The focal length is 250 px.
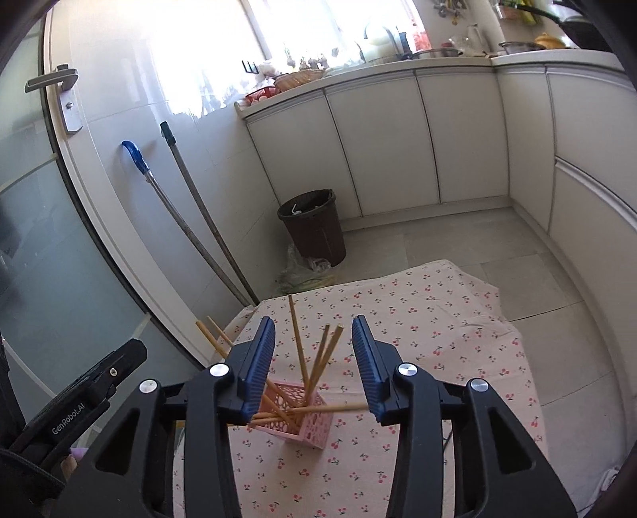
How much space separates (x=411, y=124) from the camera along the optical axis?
34.12 inches

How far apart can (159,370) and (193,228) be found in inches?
17.36

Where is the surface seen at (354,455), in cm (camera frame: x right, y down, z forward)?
(5.7, 27.0, 26.4)

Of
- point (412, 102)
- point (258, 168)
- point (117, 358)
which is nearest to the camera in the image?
point (117, 358)

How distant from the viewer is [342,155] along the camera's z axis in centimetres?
102.5

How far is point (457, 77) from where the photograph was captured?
0.671 m

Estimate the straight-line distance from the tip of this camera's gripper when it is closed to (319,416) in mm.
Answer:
228

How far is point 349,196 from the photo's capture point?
3.753ft

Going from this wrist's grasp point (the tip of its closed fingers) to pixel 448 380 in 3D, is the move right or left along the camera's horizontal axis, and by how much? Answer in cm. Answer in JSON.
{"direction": "right", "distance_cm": 20.4}

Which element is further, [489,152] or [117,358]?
[489,152]

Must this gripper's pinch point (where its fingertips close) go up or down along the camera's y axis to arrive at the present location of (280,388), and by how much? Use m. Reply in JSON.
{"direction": "down", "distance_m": 0.135}

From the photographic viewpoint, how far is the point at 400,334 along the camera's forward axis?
40.3cm

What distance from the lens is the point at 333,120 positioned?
931mm

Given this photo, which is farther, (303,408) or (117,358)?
(303,408)

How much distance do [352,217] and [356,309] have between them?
2.642 ft

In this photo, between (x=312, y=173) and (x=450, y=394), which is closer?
(x=450, y=394)

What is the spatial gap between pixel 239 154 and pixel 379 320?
88.9cm

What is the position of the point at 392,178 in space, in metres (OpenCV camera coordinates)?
(0.361, -0.389, 1.044)

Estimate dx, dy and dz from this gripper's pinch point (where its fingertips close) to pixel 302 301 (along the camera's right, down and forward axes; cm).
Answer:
(-2.9, 5.3, 43.8)

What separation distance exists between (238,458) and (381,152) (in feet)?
3.740

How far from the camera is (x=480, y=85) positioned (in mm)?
654

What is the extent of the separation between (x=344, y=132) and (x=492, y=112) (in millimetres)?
707

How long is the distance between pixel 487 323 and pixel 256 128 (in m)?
1.152

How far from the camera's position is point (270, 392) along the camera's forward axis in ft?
0.980

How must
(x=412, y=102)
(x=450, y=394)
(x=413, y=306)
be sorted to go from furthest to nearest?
(x=412, y=102)
(x=413, y=306)
(x=450, y=394)

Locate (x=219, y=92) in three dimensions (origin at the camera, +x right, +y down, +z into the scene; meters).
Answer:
(-0.414, -0.749, 0.827)

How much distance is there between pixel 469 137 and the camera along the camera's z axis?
0.824 meters
